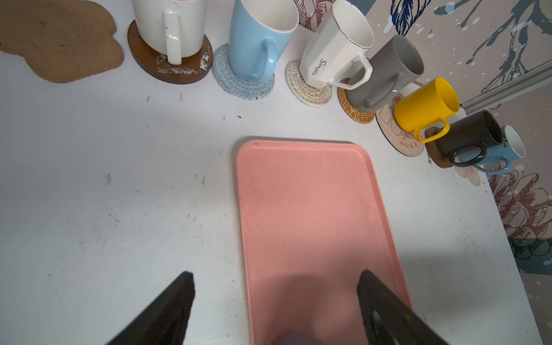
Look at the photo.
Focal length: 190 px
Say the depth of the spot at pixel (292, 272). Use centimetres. 26.4 centimetres from the camera.
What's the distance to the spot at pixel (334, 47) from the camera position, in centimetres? I'd say 29.2 centimetres.
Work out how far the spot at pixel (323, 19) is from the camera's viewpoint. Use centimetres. Looks like 29.5 centimetres.
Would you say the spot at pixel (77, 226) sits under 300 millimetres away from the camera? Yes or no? Yes.
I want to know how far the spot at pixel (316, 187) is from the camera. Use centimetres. The depth is 32.1 centimetres.
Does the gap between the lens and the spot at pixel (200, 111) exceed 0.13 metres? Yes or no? Yes.
